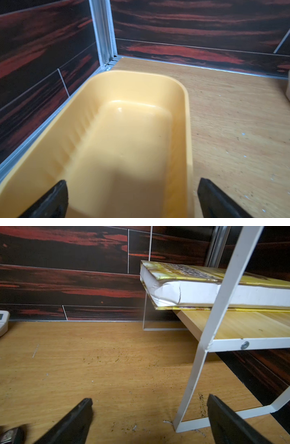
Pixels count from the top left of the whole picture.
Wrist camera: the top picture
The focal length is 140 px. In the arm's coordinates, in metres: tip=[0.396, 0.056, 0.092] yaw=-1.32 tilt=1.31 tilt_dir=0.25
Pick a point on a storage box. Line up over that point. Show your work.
Storage box: pixel (131, 85)
Spot straight below the gripper: (132, 217)
Error right in the image ≈ 0.002 m
Error up in the image ≈ 0.181 m
Image right, in the arm's axes = (cos(yaw), sin(yaw)) = (cos(-1.32), sin(-1.32)) = (0.248, -0.969)
Image up, in the arm's axes = (-sin(yaw), cos(yaw)) = (0.969, 0.248)
Move = error right * image right + error up * image up = 0.002 * (0.248, -0.969) + 0.181 * (0.969, 0.248) = (0.176, 0.043) m
Goal = tip + move = (0.396, 0.056) + (0.176, 0.043) = (0.572, 0.099) m
Length of the move = sqrt(0.176^2 + 0.043^2) = 0.181 m
Lined up before the move (within 0.02 m)? 0.181 >= 0.02, so no
